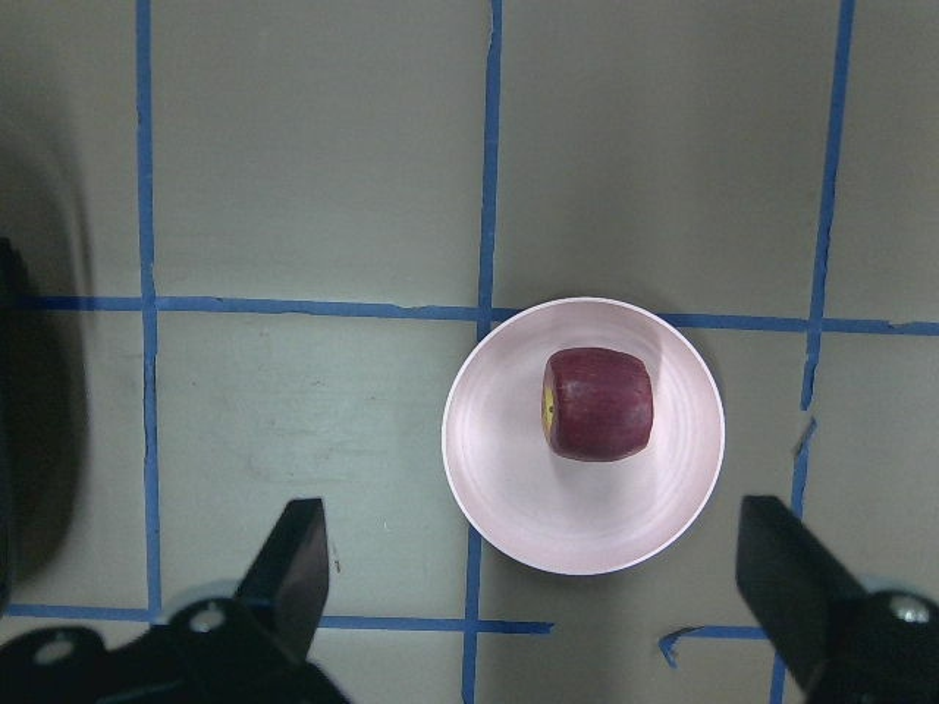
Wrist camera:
Down or up in the picture: which way must the apple go to end up at the plate at column 568, row 517? Down
Based on this photo, does the plate at column 568, row 517 appear right of the end effector? True or false? True
gripper too close to the apple. which way should it move sideways, left or right? Left
